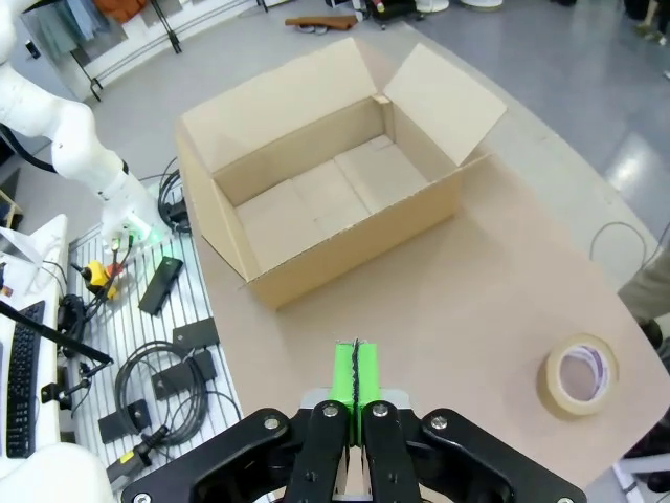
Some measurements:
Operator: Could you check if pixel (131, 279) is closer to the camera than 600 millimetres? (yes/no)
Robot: no
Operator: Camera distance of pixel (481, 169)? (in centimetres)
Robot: ~65.4 centimetres
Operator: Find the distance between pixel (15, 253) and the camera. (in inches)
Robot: ~30.7 inches
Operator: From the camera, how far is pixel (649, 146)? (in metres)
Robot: ~1.601 metres
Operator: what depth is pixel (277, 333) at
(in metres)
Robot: ~0.579 metres
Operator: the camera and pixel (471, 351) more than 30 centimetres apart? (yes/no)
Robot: yes
